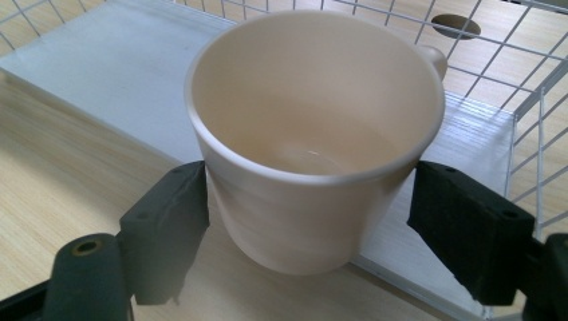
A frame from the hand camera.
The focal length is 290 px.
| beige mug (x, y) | (315,134) |
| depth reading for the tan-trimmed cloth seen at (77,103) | Not in view. |
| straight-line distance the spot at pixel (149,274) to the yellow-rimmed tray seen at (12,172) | Can't see any yellow-rimmed tray. |
